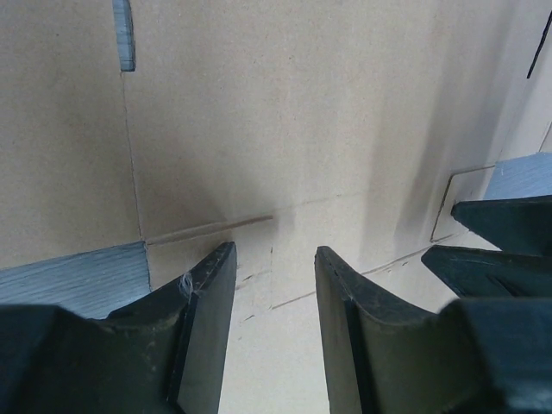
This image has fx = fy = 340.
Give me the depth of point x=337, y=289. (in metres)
0.093 metres.

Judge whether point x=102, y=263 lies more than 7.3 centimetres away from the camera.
Yes.

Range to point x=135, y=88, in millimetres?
104 millimetres.

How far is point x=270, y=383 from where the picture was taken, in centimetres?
21.5 centimetres.

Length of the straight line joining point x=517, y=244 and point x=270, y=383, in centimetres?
19.0 centimetres.

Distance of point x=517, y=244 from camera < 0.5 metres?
Yes.

